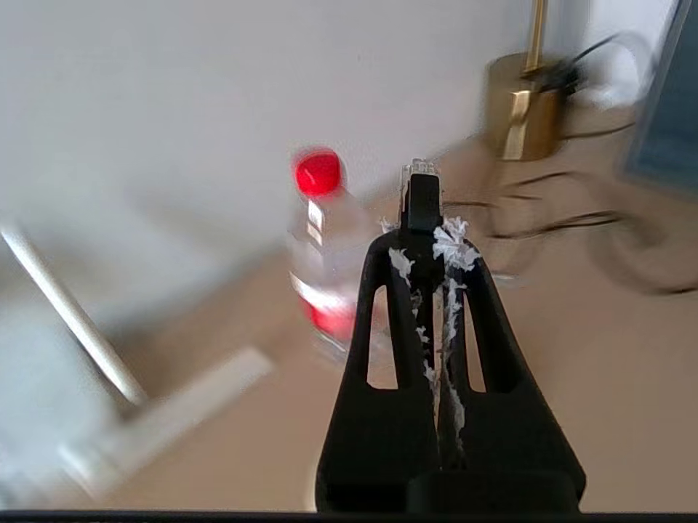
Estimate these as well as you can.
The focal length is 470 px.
From the lens, the spot at pixel (x=25, y=279) is about 0.42m away.
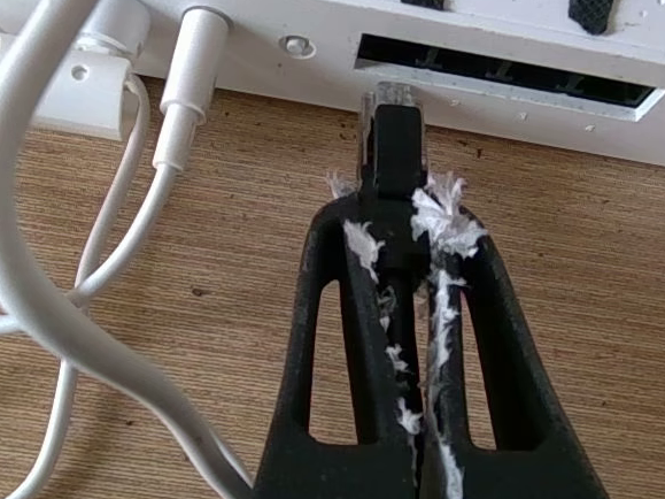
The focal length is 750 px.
From the lens, the spot at pixel (x=161, y=27) is about 0.14m away.
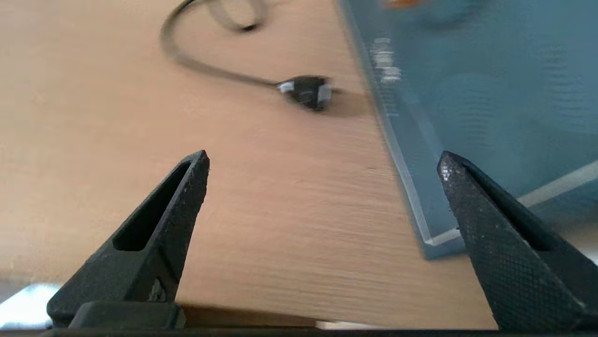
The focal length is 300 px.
From the lens, the spot at pixel (x=255, y=241) is about 0.22m away.
